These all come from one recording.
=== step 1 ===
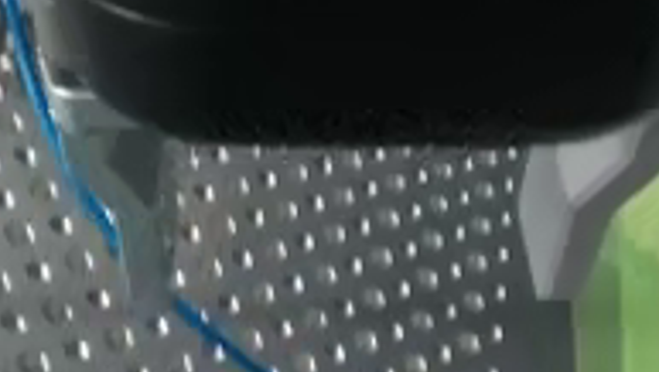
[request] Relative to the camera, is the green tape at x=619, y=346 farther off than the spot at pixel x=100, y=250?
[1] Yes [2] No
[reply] 1
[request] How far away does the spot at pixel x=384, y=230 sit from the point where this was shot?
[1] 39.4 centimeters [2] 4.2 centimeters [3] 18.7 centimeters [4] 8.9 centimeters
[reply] 1
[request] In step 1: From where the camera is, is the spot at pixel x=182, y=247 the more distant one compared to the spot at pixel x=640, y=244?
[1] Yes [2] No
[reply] 2
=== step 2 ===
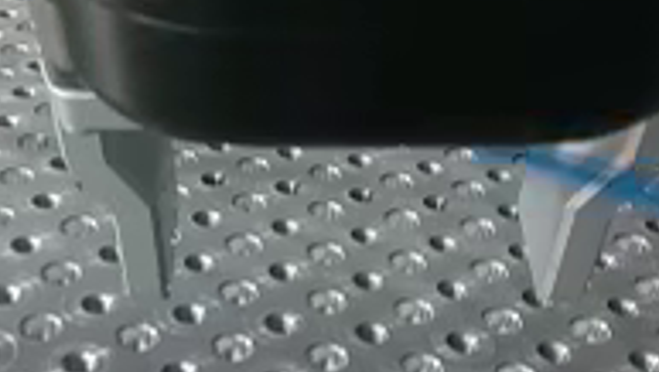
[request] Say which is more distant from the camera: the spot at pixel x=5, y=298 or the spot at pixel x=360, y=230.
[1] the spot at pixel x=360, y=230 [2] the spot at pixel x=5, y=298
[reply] 1
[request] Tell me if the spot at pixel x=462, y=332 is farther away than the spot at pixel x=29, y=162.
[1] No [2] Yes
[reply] 1
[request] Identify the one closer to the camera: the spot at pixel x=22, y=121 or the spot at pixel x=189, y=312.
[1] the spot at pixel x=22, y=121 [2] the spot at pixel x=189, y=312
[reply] 2
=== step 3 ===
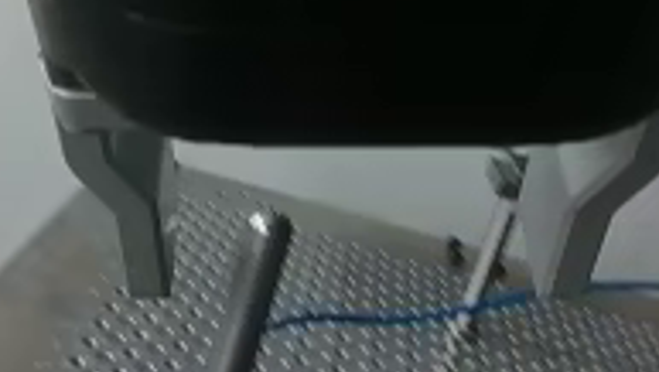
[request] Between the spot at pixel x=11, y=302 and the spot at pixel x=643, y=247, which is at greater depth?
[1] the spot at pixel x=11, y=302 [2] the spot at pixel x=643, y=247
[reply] 2
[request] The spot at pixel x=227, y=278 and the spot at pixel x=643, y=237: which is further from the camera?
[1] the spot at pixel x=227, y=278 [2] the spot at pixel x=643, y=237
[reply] 2
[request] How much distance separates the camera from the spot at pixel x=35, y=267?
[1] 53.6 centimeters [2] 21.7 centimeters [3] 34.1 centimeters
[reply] 1
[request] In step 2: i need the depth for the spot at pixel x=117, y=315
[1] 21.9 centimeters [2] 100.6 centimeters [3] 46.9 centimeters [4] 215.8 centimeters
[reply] 1
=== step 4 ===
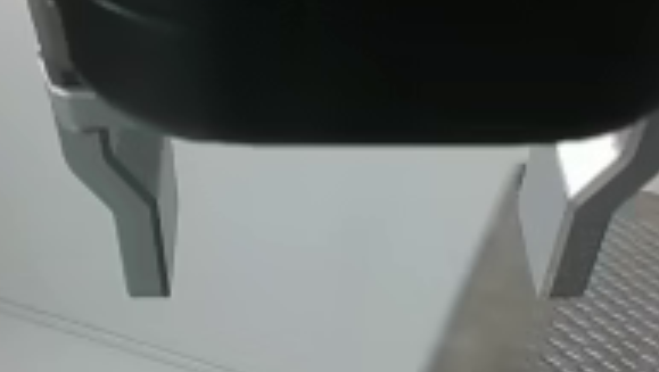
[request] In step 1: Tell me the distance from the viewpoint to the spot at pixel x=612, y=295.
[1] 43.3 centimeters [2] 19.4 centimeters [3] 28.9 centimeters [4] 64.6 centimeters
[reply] 1
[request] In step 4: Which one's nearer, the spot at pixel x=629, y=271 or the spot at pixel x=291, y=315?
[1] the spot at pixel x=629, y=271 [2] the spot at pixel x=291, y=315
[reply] 1
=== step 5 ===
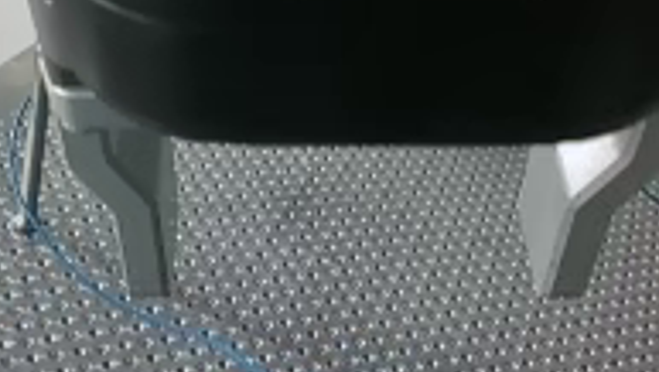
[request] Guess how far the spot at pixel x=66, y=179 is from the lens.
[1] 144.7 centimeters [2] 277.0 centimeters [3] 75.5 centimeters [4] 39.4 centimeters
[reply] 3
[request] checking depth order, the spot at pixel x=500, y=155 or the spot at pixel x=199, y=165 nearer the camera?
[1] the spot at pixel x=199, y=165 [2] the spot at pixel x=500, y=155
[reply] 1
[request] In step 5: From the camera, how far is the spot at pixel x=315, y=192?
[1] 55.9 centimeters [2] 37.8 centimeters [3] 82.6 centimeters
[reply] 3
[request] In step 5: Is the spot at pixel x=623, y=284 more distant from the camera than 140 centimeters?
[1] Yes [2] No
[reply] 2
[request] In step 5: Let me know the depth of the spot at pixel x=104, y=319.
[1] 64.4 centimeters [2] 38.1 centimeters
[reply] 1
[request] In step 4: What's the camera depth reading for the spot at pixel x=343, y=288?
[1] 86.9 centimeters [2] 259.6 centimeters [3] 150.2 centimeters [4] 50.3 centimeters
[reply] 3
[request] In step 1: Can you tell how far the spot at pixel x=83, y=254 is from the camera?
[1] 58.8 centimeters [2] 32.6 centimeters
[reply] 2
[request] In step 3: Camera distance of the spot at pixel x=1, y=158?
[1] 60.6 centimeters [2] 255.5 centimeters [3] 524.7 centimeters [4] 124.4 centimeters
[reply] 4
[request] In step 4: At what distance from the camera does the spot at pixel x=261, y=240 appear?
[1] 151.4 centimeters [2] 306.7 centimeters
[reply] 1
